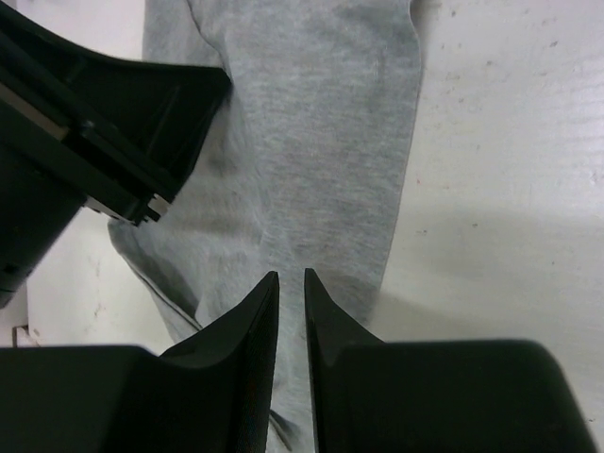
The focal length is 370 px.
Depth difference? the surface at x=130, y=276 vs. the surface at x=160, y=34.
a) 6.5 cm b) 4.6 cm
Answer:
a
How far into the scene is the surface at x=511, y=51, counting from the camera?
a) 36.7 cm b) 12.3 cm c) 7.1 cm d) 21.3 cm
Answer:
b
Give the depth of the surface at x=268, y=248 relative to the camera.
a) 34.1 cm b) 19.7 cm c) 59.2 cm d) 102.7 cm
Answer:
b
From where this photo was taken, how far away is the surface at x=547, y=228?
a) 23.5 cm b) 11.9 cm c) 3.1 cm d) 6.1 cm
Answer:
b
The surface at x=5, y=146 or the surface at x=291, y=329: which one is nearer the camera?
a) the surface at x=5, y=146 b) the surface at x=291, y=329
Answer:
a
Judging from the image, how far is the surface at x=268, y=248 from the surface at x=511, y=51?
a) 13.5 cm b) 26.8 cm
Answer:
a
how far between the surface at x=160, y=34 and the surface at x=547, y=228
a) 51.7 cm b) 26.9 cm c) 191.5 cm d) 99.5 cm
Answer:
b
